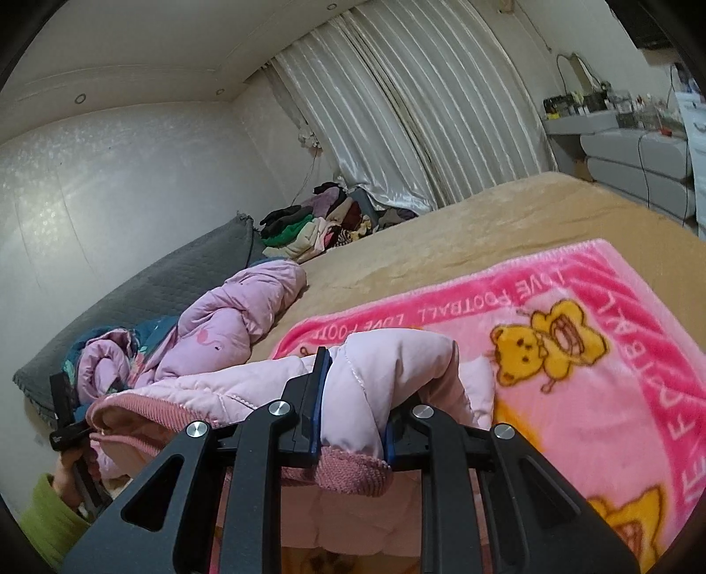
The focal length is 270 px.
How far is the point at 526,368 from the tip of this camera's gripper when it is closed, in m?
0.370

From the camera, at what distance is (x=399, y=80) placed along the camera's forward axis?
1.967m

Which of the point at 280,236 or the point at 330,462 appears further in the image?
the point at 280,236

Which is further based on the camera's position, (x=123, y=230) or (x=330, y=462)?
(x=123, y=230)

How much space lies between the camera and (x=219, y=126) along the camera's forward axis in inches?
93.45

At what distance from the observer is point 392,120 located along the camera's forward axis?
217.8 cm

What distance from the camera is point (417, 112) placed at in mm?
2093

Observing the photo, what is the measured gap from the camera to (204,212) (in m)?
2.038

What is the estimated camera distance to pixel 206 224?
2.029 m

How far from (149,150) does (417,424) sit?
2.627 metres

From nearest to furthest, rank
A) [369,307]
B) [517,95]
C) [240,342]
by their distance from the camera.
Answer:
[369,307] < [240,342] < [517,95]

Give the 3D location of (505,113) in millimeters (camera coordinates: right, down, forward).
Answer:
(1456, -1661, 1843)

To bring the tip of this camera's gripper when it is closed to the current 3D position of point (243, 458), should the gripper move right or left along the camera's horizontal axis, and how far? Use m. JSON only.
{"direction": "left", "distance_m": 0.030}

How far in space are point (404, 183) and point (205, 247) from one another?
188.1cm

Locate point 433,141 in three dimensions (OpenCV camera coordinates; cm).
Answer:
(78.2, -139.6, 220.2)

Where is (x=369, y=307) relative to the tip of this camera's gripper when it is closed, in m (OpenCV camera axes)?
(0.057, 0.016, 0.682)

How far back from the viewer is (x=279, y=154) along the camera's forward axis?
110.01 inches

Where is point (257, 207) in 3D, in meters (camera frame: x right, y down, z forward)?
(-0.962, -0.848, 2.596)

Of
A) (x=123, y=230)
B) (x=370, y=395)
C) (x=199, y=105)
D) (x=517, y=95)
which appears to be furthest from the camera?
(x=199, y=105)

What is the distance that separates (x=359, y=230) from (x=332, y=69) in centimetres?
173.0

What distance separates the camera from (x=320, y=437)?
76 mm

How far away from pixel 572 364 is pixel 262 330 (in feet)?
3.476

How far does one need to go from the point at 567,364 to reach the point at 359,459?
0.407m

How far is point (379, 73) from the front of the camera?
1.970 m

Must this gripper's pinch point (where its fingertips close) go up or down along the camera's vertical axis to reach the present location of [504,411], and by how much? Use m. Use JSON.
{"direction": "down", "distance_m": 0.137}

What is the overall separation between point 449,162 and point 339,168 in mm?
1141

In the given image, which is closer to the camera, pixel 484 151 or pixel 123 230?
pixel 123 230
